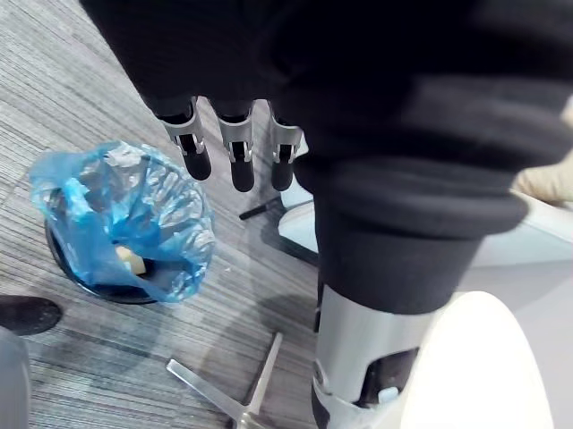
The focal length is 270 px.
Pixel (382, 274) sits 0.07m from the camera.
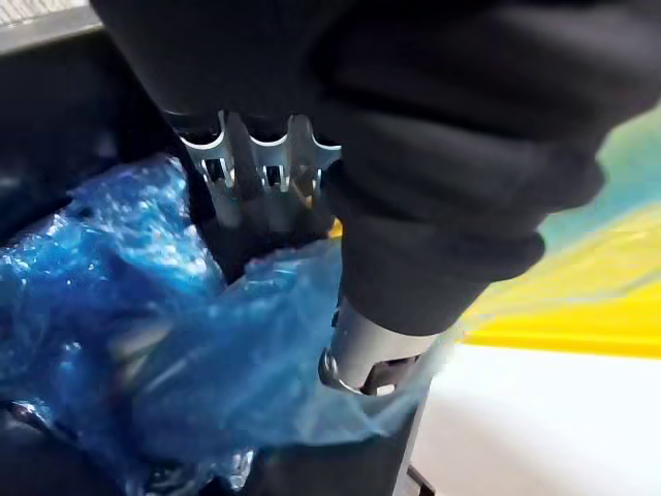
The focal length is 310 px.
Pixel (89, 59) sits 0.17m from the camera.
